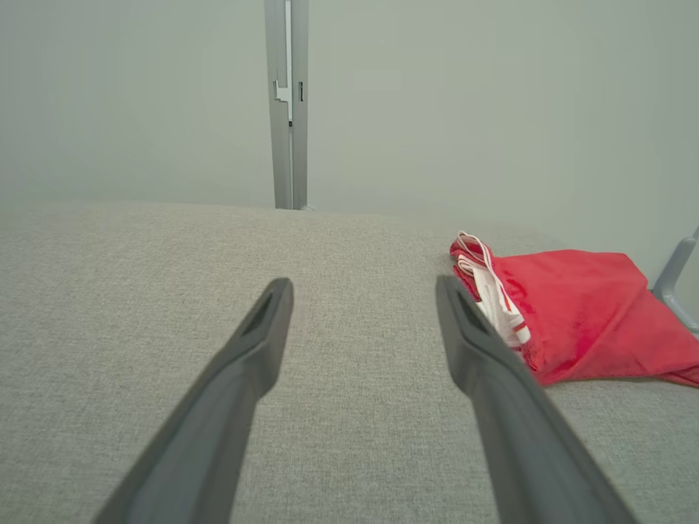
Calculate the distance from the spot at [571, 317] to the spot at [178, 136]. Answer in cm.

76.4

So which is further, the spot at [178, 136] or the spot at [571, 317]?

spot at [178, 136]

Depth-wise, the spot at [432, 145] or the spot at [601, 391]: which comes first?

spot at [601, 391]

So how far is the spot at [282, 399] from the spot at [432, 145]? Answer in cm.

66.3

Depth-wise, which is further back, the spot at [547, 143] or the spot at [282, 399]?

spot at [547, 143]

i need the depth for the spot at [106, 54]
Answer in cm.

66.2

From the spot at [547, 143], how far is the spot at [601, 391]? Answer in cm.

64.5

